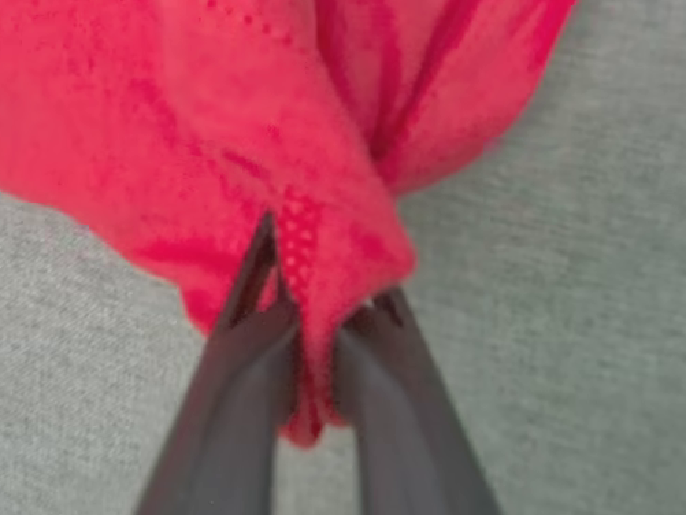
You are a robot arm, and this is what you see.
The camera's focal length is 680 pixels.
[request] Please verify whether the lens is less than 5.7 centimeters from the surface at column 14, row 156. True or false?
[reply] false
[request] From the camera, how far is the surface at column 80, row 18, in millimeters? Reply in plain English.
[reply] The range from the camera to the surface at column 80, row 18 is 128 millimeters.
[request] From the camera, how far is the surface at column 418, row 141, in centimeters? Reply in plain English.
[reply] Seen from the camera, the surface at column 418, row 141 lies at a depth of 12 centimeters.
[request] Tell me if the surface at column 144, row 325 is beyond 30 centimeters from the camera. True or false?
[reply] false
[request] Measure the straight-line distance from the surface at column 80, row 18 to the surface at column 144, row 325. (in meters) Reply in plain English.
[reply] The vector from the surface at column 80, row 18 to the surface at column 144, row 325 has a length of 0.06 meters.
